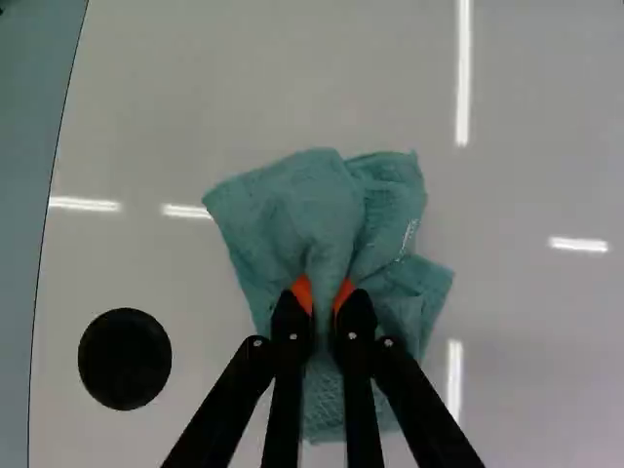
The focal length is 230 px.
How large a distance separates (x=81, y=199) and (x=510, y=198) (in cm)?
40.4

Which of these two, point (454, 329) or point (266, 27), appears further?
point (266, 27)

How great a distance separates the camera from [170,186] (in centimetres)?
21.7

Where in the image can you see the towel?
[314, 218]

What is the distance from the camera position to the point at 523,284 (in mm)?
204

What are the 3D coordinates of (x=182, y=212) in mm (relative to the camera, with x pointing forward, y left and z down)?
(215, 128, -29)

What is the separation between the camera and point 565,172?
212 mm

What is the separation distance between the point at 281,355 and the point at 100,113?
29.5 centimetres

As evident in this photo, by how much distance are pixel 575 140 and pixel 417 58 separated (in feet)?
0.561

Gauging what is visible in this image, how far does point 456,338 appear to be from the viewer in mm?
201

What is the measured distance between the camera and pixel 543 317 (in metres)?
0.202

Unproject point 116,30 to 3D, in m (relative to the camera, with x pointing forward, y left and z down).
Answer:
(0.232, 0.215, -0.224)

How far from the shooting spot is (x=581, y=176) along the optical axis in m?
0.211

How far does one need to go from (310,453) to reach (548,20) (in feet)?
1.574

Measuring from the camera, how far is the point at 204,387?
0.664ft

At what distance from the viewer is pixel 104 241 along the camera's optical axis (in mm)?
214

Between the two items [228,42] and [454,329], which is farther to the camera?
[228,42]
